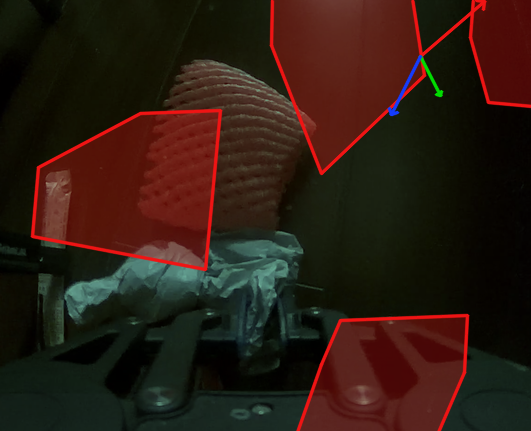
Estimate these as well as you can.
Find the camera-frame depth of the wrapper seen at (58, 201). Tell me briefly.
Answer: Looks like 22.6 cm.
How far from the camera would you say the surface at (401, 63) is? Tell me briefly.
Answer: About 21.4 cm from the camera.
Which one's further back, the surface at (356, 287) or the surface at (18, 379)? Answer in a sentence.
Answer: I think the surface at (356, 287).
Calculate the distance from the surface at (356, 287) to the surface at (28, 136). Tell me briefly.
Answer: 30.5 cm or so.
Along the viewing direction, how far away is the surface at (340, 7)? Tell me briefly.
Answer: Looks like 23.4 cm.
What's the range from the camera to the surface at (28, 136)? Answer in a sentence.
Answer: It's 26.7 cm away.
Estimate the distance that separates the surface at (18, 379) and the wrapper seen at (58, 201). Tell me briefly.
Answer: Close to 20.6 cm.
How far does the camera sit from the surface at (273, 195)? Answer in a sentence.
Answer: I'd estimate 17.2 cm.
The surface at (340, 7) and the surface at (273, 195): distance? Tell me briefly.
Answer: ~17.4 cm
